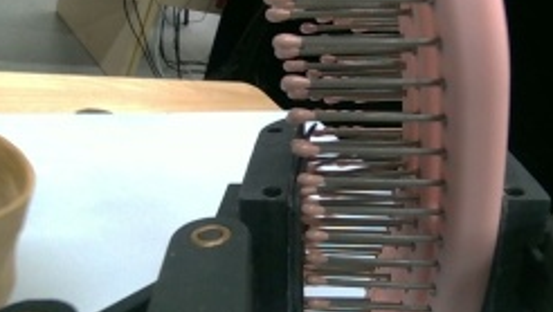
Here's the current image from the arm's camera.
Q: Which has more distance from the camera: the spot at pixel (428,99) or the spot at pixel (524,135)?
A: spot at pixel (524,135)
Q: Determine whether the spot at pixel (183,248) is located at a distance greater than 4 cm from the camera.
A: yes
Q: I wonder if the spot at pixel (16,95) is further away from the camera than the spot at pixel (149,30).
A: no
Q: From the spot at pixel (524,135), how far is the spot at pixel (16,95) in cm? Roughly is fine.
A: 99
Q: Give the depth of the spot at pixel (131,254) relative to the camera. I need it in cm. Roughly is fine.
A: 31
